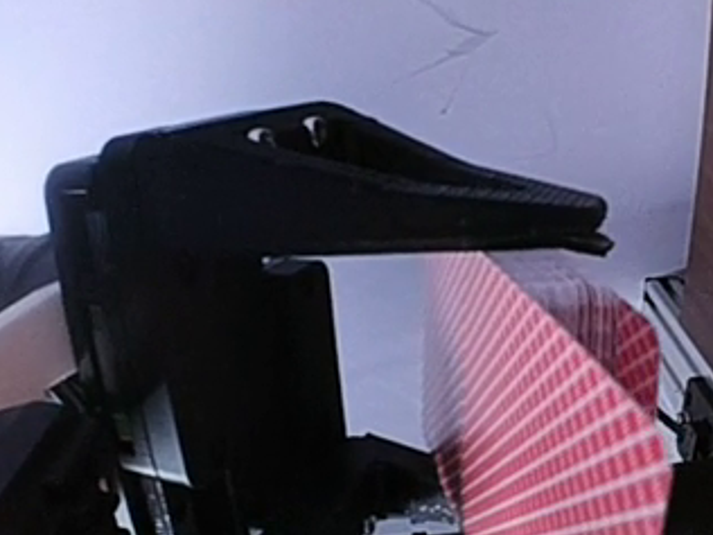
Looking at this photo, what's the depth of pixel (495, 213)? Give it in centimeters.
12.4 centimeters
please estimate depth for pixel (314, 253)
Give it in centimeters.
13.1 centimeters
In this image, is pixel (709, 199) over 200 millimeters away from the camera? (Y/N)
Y
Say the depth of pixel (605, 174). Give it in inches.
22.0 inches
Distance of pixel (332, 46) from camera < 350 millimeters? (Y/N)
N
